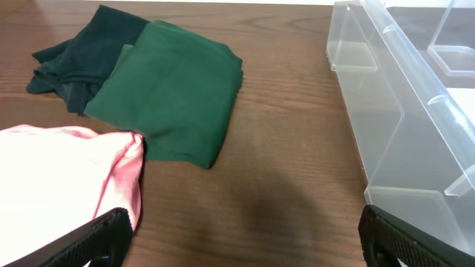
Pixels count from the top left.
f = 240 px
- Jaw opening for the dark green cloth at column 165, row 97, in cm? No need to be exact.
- 12 cm
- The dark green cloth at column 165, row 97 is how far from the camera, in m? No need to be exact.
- 0.24 m
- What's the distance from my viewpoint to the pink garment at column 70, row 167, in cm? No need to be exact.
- 20 cm
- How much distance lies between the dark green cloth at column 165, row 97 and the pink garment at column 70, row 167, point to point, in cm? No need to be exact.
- 10 cm
